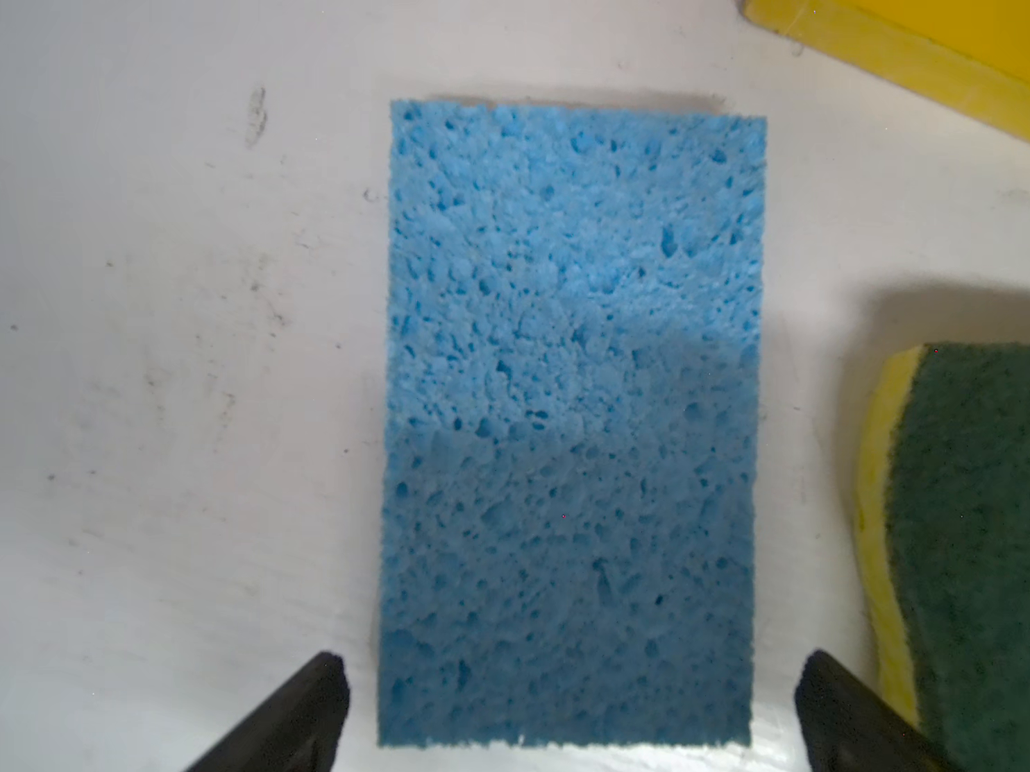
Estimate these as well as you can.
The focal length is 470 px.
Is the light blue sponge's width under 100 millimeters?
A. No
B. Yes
B
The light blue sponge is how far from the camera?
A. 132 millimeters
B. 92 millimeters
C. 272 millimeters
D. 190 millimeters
B
